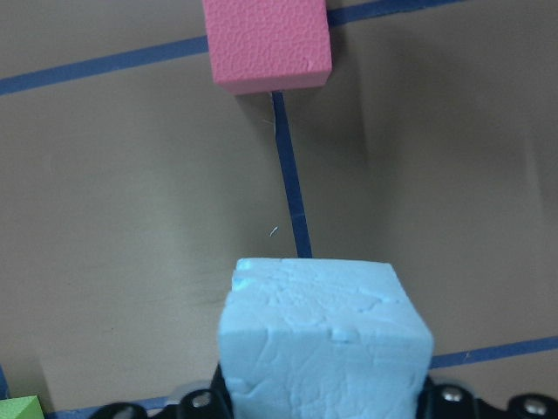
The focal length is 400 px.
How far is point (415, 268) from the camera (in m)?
0.28
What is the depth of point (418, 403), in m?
0.11
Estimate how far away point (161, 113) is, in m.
0.26
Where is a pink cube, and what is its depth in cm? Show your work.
Position in the image: (266, 43)
Endpoints: (208, 49), (330, 36)
Span in the image = sqrt((330 - 208)**2 + (49 - 36)**2) = 123 px
Real span ~ 5.8 cm
Distance from the camera = focal length * real span / span in the image = 400 * 5.8 / 123 = 18.9 cm
